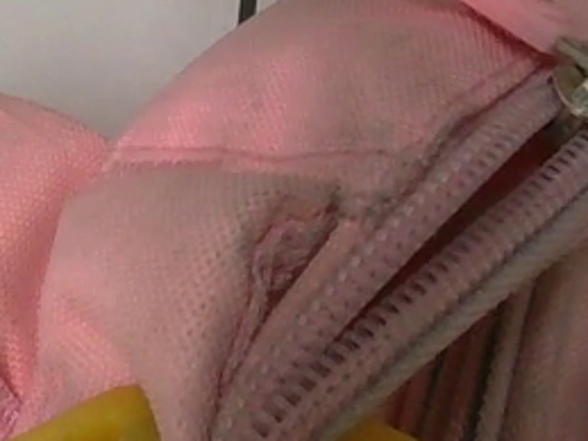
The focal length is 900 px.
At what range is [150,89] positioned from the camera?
0.186 meters

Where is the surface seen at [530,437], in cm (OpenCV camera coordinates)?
(3.0, 2.7, 12.5)

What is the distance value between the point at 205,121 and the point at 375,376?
40mm

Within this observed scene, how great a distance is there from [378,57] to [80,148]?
0.044 metres

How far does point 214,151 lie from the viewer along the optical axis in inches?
3.91

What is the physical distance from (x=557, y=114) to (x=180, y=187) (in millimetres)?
39

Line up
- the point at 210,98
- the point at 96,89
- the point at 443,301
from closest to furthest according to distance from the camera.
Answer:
the point at 443,301 → the point at 210,98 → the point at 96,89

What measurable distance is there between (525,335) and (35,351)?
65mm

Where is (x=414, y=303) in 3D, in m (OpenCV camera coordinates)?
(0.010, 0.007, 0.079)

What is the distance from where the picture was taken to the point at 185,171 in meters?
0.098

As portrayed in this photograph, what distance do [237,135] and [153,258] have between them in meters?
0.019

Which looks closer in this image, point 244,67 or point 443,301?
point 443,301

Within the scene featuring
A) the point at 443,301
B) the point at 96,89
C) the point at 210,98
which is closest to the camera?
the point at 443,301

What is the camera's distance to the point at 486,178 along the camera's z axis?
3.38 inches

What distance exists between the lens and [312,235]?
0.084 m

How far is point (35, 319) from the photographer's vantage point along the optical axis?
110 mm

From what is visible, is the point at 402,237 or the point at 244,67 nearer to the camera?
the point at 402,237

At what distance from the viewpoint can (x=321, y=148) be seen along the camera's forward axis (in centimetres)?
9.1

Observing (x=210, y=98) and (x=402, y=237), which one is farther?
(x=210, y=98)

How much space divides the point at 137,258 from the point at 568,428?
6.9 cm

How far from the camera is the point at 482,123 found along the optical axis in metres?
0.089

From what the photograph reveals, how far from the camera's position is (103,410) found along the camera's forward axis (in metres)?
0.085

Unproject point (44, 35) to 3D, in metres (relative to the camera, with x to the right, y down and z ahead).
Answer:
(-0.051, -0.037, 0.175)
